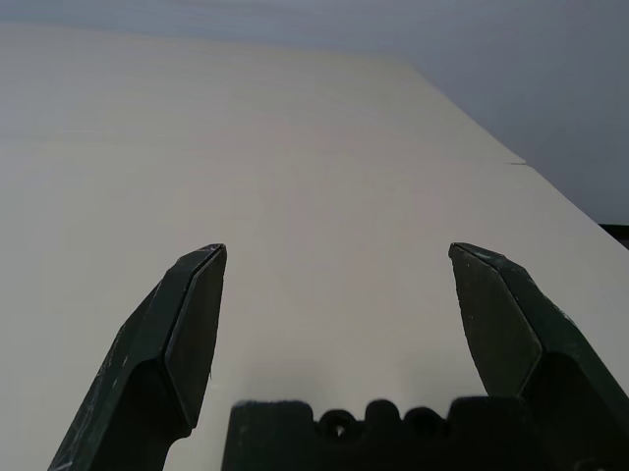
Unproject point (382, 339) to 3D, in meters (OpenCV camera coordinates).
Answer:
(0.039, 0.055, 0.203)

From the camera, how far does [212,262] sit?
0.354 feet

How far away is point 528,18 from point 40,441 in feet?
3.355

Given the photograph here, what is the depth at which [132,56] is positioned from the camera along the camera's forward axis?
0.646 metres

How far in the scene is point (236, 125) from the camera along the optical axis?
43.2 cm

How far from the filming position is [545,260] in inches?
10.61

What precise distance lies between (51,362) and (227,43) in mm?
746

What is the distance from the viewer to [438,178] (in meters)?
0.363

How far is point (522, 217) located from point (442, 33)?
25.43 inches

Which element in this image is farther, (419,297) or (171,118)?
(171,118)

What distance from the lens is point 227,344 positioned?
0.635 feet

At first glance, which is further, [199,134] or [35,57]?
[35,57]

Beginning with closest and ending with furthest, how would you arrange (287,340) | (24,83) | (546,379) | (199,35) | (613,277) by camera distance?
(546,379), (287,340), (613,277), (24,83), (199,35)

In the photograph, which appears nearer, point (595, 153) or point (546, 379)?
point (546, 379)

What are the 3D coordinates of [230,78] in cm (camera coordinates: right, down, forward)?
(-11.8, -24.1, 58.9)

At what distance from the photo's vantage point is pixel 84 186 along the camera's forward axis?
30.1 centimetres

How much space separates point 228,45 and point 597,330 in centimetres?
76.9

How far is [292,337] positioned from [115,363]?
13.3 centimetres

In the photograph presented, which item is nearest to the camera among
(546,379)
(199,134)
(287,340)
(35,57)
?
(546,379)

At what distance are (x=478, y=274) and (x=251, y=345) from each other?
0.125 m

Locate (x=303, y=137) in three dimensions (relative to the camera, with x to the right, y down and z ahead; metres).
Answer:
(-0.005, -0.105, 0.417)

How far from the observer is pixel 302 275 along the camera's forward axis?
0.784 feet

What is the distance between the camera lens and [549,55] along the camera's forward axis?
86.7 centimetres
